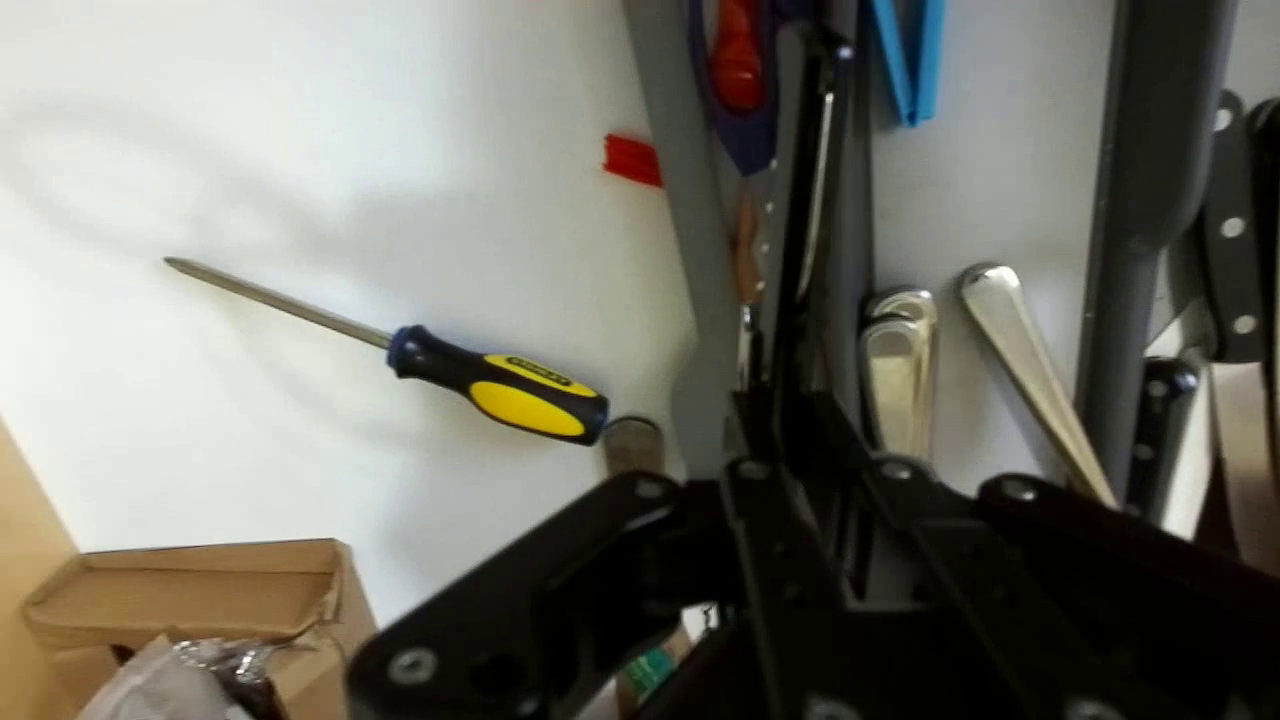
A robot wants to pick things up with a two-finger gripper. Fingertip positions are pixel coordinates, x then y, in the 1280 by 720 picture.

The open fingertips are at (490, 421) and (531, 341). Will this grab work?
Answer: Yes

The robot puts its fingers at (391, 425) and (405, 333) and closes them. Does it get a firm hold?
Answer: No

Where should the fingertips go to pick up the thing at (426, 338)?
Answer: [[486, 425], [516, 334]]

